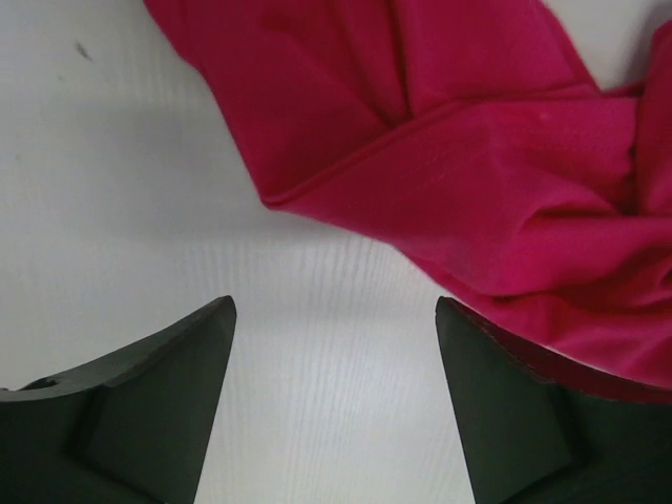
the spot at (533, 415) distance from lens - 3.0 inches
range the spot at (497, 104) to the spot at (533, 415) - 4.4 inches
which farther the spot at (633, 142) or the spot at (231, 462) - The spot at (231, 462)
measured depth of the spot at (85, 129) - 6.2 inches
